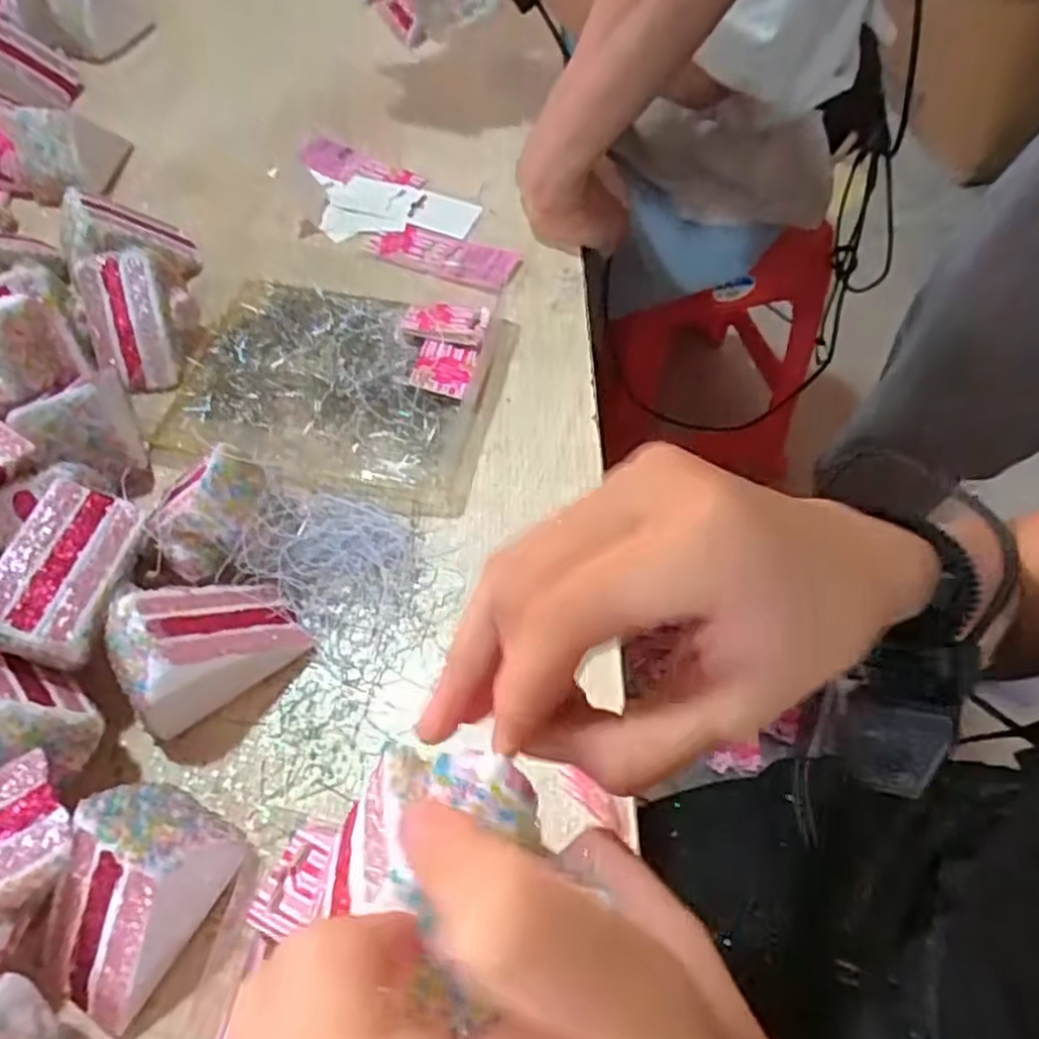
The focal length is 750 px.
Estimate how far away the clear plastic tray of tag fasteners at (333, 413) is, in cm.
49.3
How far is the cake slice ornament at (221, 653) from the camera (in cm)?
37.5
